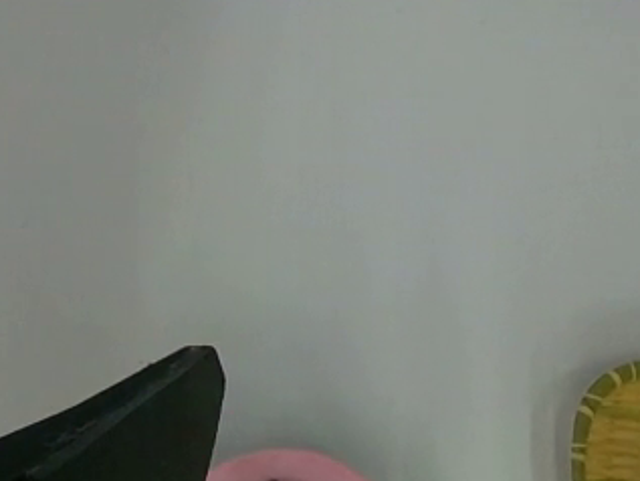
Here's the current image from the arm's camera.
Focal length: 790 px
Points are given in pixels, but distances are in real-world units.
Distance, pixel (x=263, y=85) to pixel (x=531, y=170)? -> 0.191 m or so.
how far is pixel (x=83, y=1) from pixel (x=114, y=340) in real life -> It's about 0.235 m.
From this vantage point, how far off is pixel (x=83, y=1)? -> Close to 0.558 m.
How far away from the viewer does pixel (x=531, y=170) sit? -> The camera is 0.533 m from pixel (x=531, y=170).
